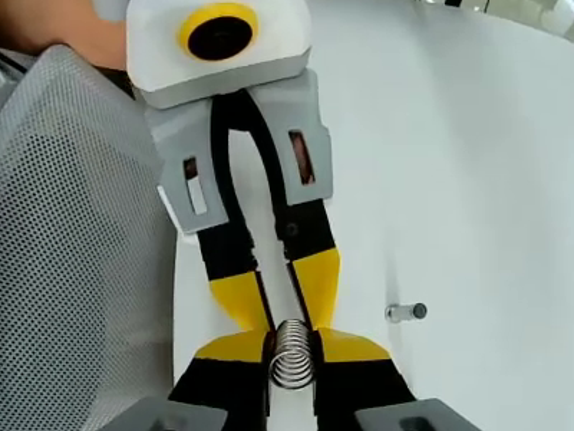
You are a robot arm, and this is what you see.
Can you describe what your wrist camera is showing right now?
I see a white surface with a grey perforated mesh surface on the left. A coiled metal spring is between the black and yellow jaws of my gripper, and a small metallic cylindrical piece stands on the white surface to the right. Another device with yellow and black parts reaches in from the top.

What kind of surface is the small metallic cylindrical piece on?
A plain white surface

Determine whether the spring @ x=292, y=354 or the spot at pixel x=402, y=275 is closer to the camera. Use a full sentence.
Depth-wise, of the spring @ x=292, y=354 and the spot at pixel x=402, y=275, the nearer is the spring @ x=292, y=354.

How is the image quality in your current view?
The scene is brightly lit, but the image is somewhat soft and low in resolution.

